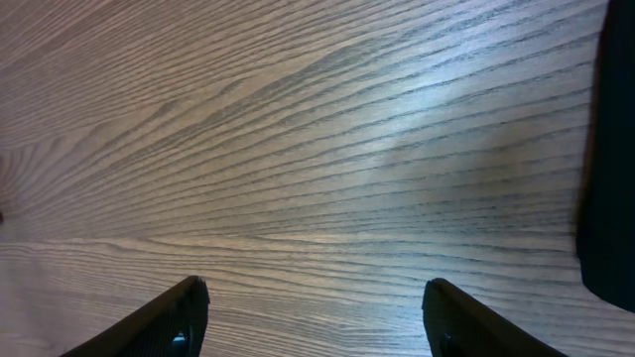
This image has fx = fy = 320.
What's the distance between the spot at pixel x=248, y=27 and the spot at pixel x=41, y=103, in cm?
28.8 cm.

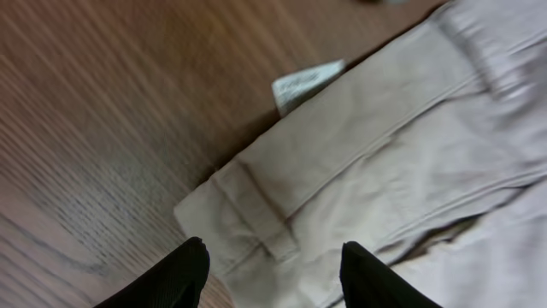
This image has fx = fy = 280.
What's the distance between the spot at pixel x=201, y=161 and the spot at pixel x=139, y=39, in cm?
6.6 cm.

